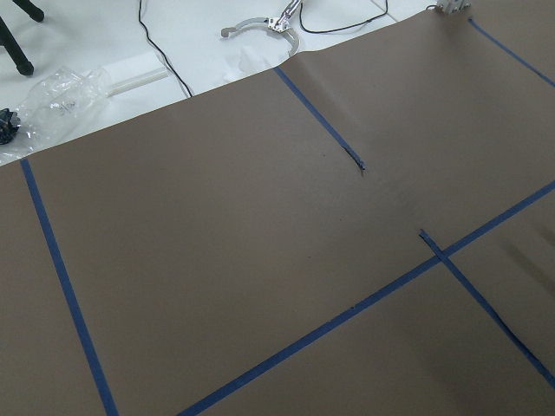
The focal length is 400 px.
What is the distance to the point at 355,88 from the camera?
2.147 feet

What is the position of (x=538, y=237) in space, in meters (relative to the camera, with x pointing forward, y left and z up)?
(0.520, -0.338, -0.034)

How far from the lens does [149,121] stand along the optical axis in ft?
1.951

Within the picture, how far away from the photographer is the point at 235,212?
1.700 feet

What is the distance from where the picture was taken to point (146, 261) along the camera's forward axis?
0.477m

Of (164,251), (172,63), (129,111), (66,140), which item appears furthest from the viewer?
(172,63)

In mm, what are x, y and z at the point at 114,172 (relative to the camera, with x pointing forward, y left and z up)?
(543, 220, 50)

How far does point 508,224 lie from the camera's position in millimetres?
529

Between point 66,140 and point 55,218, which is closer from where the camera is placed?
point 55,218

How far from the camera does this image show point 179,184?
0.538 meters

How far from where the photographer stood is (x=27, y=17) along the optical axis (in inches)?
34.95

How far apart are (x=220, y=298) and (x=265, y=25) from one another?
0.682 meters

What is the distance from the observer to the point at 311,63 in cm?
68.2

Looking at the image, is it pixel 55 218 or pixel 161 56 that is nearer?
pixel 55 218

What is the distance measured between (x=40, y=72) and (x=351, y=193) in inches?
26.55

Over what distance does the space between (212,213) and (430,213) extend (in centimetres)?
28.4

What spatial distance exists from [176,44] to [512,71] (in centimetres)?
65.5

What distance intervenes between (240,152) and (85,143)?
0.716 ft

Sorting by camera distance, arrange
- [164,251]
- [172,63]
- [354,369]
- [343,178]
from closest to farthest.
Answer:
[354,369] → [164,251] → [343,178] → [172,63]

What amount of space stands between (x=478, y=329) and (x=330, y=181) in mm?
252

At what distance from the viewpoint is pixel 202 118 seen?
0.603 m

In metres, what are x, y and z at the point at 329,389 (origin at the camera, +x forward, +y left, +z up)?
(0.411, -0.052, -0.183)

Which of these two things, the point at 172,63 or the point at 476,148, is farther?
the point at 172,63
